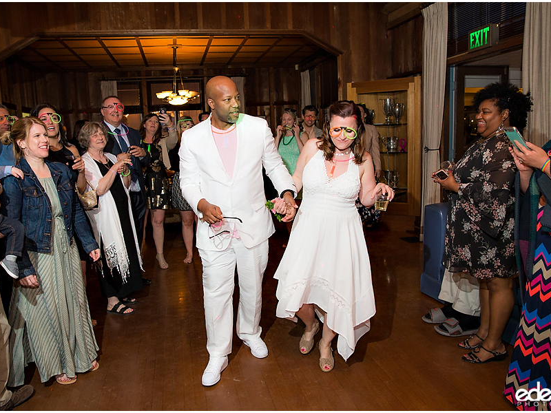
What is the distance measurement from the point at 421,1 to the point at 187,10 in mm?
3358

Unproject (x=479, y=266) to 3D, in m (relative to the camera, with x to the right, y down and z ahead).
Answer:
(1.26, 0.37, 2.73)

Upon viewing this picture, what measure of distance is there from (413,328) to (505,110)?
1.66 metres

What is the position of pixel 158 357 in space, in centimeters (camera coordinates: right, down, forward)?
(-80, 103, 297)

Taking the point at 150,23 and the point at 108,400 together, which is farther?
the point at 150,23

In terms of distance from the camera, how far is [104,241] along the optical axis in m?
3.44

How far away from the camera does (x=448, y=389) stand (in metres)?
2.49

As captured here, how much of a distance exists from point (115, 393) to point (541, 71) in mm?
4718

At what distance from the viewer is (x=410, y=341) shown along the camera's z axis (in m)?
3.11

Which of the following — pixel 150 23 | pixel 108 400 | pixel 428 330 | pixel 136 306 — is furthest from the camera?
pixel 150 23

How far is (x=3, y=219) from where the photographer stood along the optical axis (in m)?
2.21

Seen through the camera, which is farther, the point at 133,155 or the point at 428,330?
the point at 133,155

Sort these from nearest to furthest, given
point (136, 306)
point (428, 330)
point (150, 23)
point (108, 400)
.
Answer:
point (108, 400) → point (428, 330) → point (136, 306) → point (150, 23)

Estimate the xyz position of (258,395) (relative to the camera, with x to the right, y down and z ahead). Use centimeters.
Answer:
(-10, 107, 248)

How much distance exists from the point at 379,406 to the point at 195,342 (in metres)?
1.42

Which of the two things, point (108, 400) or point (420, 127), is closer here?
point (108, 400)

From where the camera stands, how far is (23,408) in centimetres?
238

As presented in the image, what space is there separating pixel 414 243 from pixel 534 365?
12.3ft

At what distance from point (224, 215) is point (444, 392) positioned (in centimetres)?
159

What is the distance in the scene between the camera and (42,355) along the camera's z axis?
8.11 feet

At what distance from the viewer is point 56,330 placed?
250 cm

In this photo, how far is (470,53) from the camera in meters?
5.67

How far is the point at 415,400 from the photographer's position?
239 centimetres
